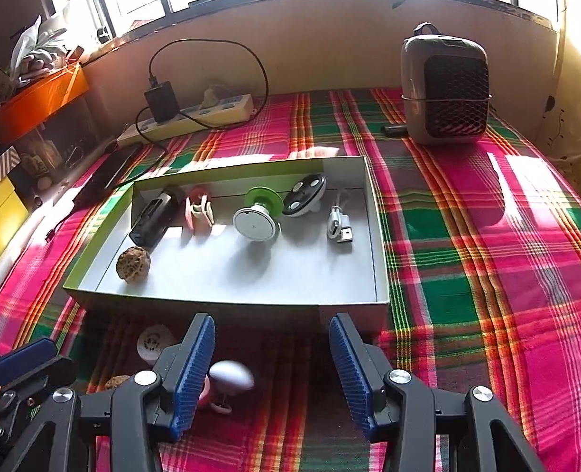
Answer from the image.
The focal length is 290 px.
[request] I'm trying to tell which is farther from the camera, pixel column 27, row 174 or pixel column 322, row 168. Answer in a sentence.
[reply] Pixel column 27, row 174 is further away.
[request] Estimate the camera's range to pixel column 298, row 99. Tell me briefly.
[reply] Somewhere near 48.5 cm.
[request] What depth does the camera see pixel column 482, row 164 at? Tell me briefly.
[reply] Somewhere near 28.3 cm.
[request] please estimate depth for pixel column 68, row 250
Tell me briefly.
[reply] Estimated at 28.0 cm.
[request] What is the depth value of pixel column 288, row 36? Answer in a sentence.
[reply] The camera is 44.1 cm from pixel column 288, row 36.
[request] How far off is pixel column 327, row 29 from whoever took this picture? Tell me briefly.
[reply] Looks like 42.5 cm.
